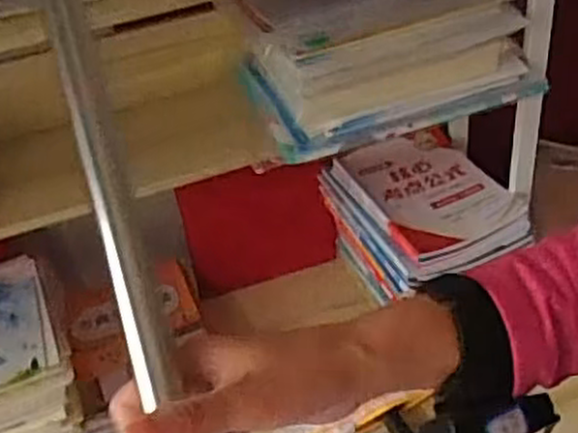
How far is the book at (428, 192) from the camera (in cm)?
117.2
